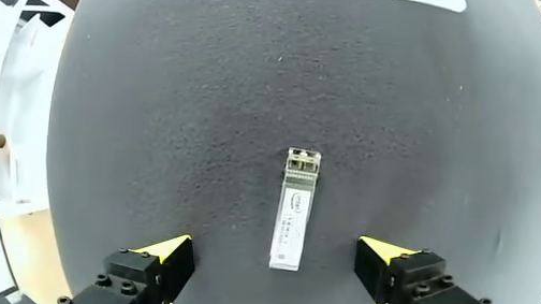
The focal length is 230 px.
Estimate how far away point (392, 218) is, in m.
0.105
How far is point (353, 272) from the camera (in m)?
0.105
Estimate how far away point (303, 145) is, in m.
0.106
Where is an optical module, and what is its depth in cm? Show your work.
Location: (293, 211)
Endpoints: (278, 206), (310, 212)
Size in the image = √((310 − 278)² + (212 − 206)²) = 33 px
True size ≈ 1.5 cm
Distance from the camera = focal length × true size ÷ size in the image = 230 × 1.5 ÷ 33 = 10.5 cm
